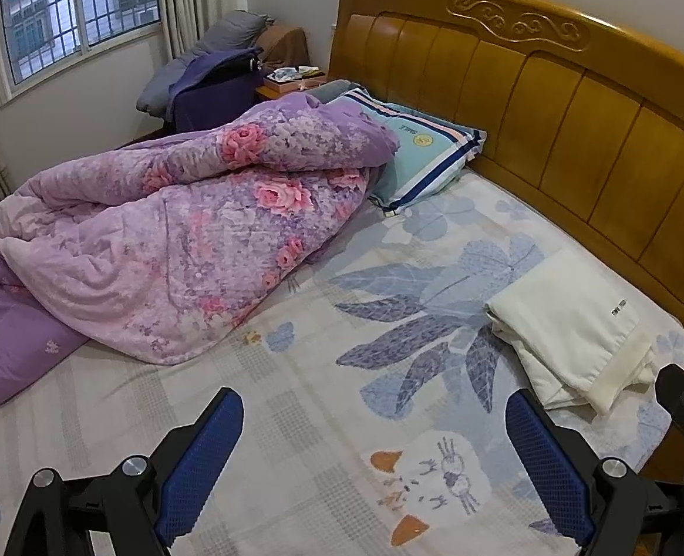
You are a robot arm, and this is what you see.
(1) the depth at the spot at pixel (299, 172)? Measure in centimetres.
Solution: 81.7 cm, roughly.
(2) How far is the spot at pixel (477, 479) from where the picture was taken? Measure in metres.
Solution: Roughly 0.491 m from the viewpoint.
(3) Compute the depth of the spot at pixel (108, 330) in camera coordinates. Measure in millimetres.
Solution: I'd say 662 mm.
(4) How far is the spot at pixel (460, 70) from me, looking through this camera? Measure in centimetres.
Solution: 97.1 cm or so.
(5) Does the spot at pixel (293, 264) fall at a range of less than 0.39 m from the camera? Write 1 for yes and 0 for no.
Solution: 0
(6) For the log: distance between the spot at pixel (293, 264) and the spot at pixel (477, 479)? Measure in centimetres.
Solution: I get 55.2 cm.
